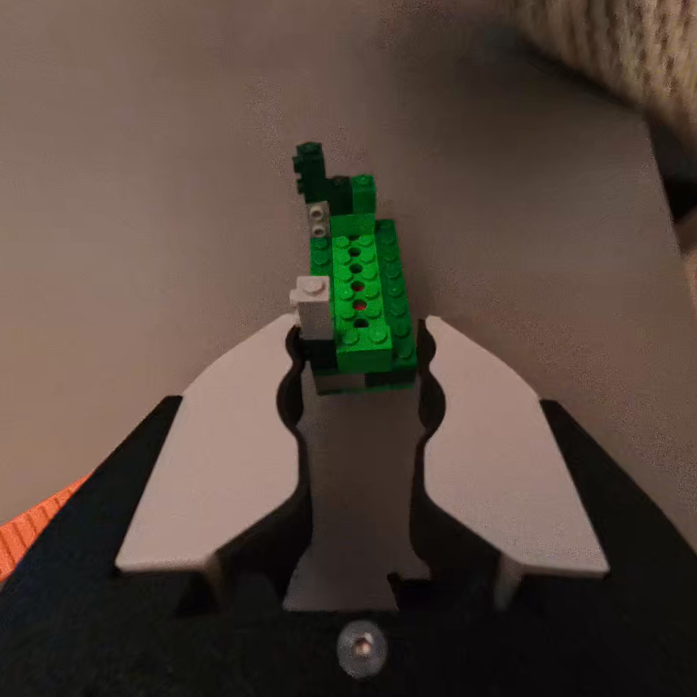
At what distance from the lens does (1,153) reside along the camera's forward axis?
190 millimetres

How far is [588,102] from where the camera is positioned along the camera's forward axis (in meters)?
0.24

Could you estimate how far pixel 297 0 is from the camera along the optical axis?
238mm

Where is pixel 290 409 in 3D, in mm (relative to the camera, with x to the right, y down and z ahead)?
(-14, 15, 103)

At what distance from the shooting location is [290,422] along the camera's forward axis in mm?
102

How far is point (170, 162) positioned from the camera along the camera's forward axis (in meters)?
0.20

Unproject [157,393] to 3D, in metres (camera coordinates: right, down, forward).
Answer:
(-0.073, 0.018, 0.165)

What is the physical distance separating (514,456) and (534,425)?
11mm

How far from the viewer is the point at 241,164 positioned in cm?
20.1

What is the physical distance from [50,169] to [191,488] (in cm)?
18.7

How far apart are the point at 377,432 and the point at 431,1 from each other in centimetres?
25.0

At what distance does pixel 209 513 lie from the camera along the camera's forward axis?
69 mm

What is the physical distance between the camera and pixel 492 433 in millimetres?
84

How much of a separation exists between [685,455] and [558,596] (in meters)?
0.17

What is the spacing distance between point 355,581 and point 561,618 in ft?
0.36

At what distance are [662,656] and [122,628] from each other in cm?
6.8

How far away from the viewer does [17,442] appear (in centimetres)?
15.5

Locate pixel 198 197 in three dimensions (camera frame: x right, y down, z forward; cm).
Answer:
(-6.7, -6.7, 19.4)
